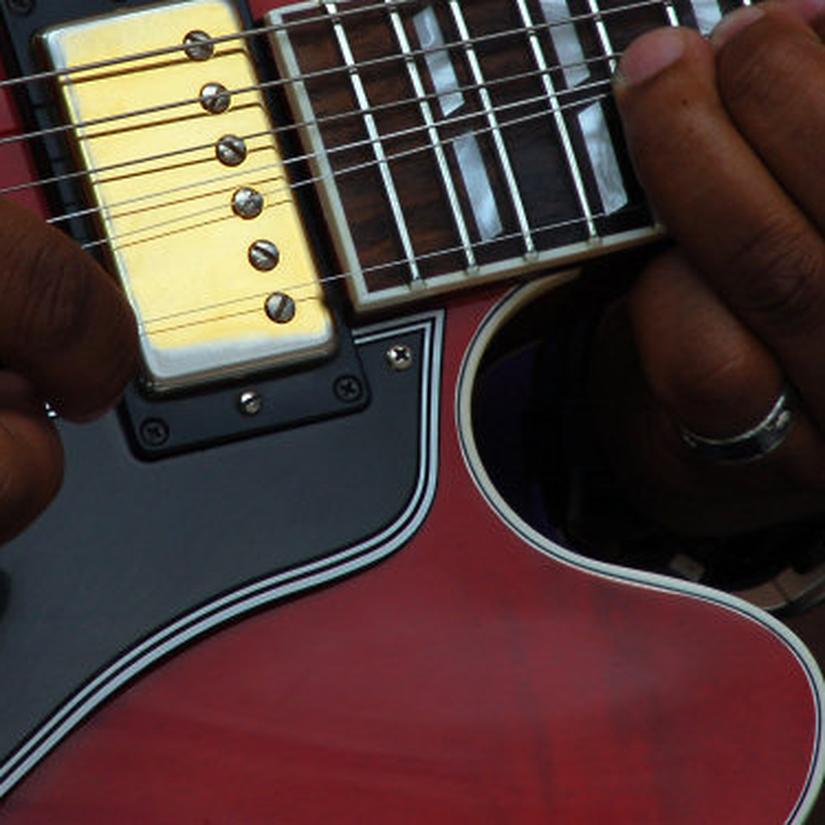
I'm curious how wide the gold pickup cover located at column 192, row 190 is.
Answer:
About 34 mm.
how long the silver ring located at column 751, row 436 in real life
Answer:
About 21 mm.
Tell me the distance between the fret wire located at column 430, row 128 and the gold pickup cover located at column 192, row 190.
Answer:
About 46 mm.
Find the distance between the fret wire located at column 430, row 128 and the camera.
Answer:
About 428 mm.
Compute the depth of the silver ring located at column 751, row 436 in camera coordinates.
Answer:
About 438 mm.
